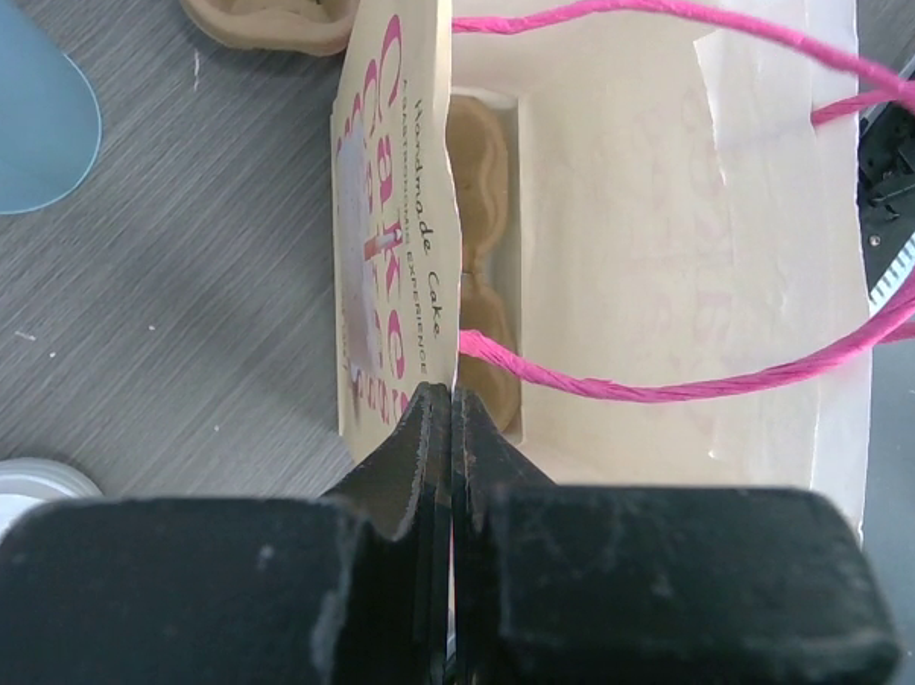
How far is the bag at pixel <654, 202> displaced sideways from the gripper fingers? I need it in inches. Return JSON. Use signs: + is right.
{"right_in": 3.6}
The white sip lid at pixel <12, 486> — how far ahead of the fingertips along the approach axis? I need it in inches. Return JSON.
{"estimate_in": 2.2}
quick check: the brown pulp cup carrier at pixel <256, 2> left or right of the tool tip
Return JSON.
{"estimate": "left"}
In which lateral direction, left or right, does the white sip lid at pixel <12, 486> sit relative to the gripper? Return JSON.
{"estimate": "left"}
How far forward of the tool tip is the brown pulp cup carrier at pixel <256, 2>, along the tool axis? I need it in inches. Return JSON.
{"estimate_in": 11.5}
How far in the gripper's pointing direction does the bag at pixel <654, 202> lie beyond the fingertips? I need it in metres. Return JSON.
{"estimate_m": 0.131}
